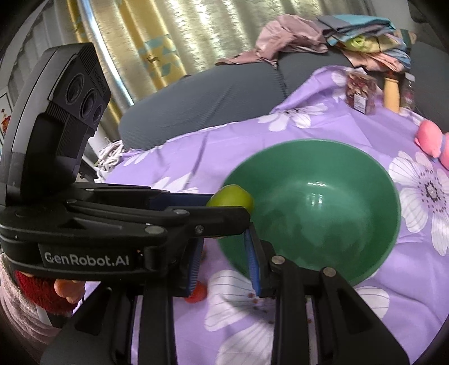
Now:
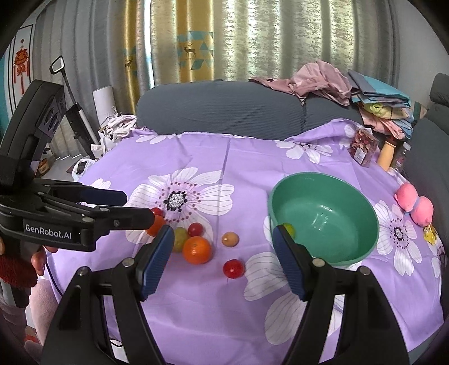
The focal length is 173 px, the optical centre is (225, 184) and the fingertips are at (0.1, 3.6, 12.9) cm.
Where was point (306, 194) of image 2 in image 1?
[291, 172]
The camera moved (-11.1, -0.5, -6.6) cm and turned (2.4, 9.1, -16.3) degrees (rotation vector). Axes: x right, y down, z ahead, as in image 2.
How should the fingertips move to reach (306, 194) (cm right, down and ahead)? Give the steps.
In image 1: (291, 172)
Lens distortion: too large to triangulate
Depth by eye ≈ 33.2 cm
Right of the camera ≈ 16.9 cm
Down from the camera ≈ 2.2 cm
Offset = (right, down, depth) − fingertips = (16.9, 2.2, 33.2) − (0.1, 3.6, 12.9) = (16.8, -1.4, 20.3) cm
Between the fingers? no
